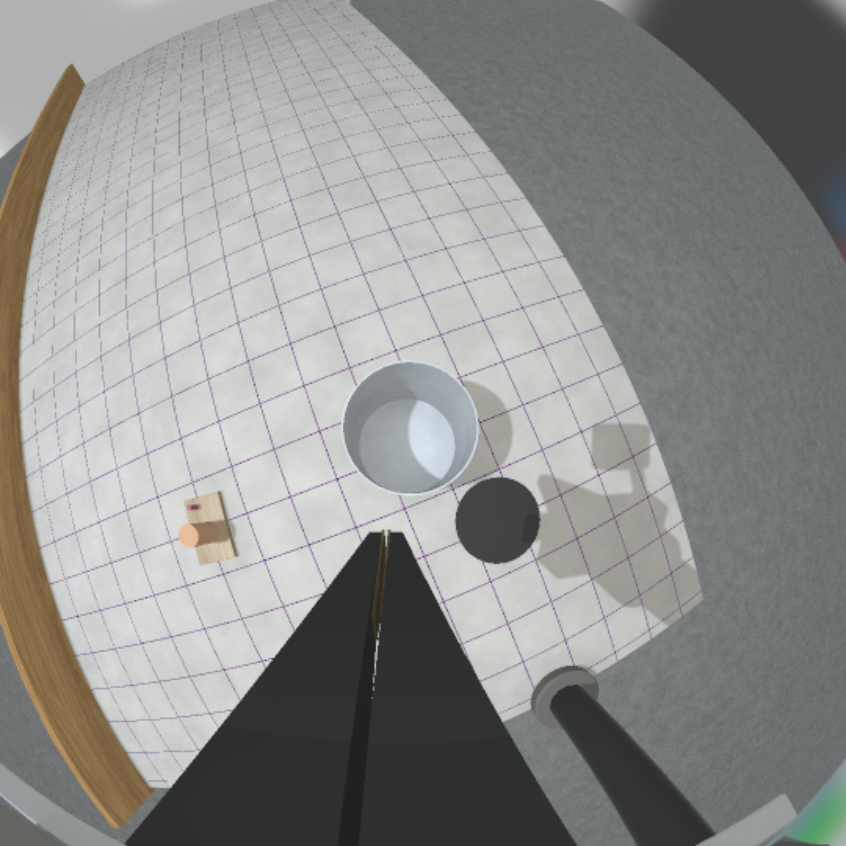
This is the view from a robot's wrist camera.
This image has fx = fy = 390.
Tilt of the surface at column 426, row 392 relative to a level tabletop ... 90 deg
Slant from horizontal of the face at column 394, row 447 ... 0 deg
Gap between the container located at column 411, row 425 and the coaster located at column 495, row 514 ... 3.1 cm
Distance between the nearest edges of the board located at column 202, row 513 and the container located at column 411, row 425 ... 17.8 cm
